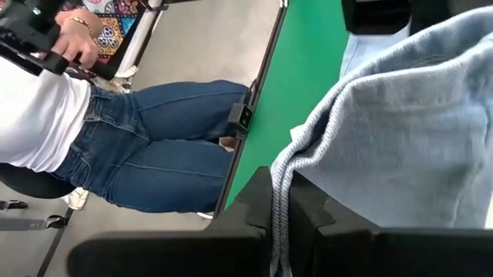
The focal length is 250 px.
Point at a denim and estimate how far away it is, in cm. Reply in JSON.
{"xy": [146, 158], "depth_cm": 70.6}
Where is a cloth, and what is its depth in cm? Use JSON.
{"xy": [45, 100], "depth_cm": 61.2}
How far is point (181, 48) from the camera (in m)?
2.057
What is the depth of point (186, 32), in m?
2.103
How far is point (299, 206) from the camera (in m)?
0.070
